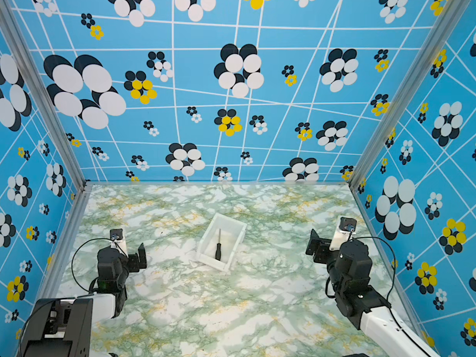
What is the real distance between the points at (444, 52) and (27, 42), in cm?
119.2
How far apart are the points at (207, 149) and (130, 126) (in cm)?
30.7
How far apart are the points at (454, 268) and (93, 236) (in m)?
1.123
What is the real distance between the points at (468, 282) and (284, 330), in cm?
48.5
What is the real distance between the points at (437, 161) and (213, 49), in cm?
73.8
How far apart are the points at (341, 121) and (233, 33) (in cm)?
50.4
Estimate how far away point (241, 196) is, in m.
1.185
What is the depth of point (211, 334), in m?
0.838
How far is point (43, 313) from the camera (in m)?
0.476
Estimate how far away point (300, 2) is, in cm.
76.3
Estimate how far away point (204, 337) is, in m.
0.834
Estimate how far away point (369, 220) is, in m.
1.148
